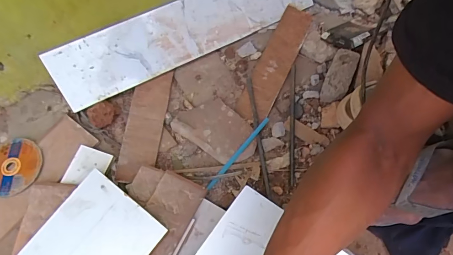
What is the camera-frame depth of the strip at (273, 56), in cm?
61.0
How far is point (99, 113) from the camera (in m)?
0.545
